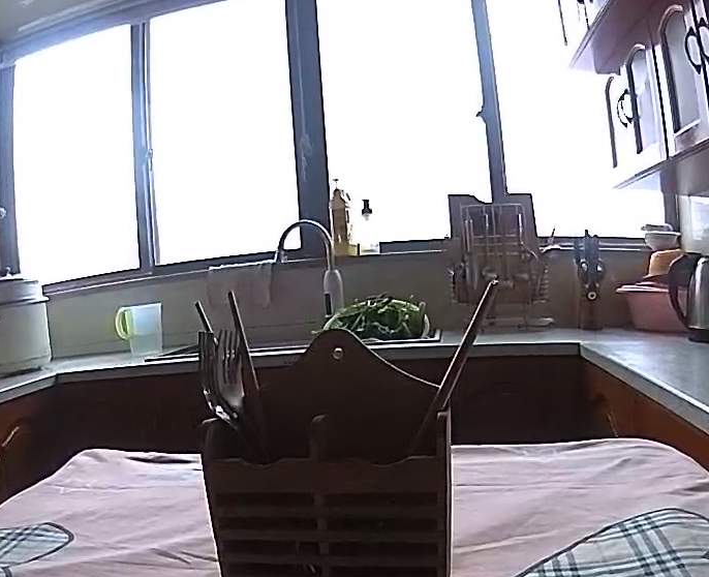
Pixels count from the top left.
Input: am i right that the spot at pixel column 427, row 567 is further from camera than the spot at pixel column 493, row 127
(yes/no)
Output: No.
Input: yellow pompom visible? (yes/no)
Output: No.
Input: Compared with the wooden holder at column 336, row 534, is the spot at pixel column 504, row 534 farther from the camera? (yes/no)
Output: Yes.
